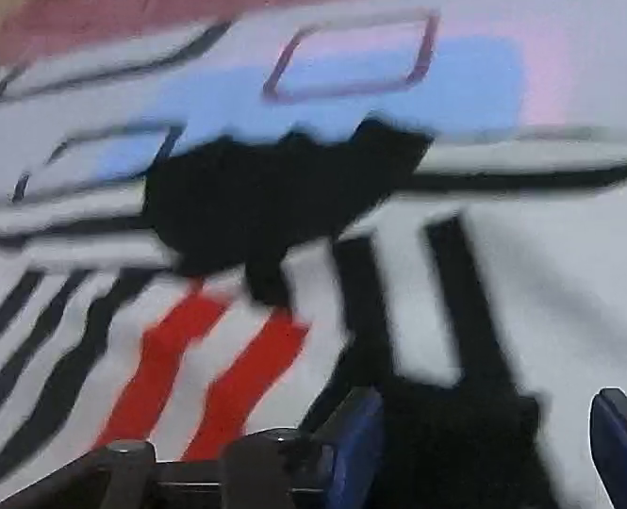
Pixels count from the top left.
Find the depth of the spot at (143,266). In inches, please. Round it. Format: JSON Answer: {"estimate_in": 13}
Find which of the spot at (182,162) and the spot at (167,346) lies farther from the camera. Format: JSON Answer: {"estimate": "spot at (182,162)"}
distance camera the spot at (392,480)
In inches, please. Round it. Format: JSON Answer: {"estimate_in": 8}
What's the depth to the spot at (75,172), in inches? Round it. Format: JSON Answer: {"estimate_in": 17}
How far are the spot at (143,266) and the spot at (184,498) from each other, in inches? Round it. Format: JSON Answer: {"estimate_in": 10}
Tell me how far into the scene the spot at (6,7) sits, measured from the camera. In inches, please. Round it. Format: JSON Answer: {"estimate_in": 67}
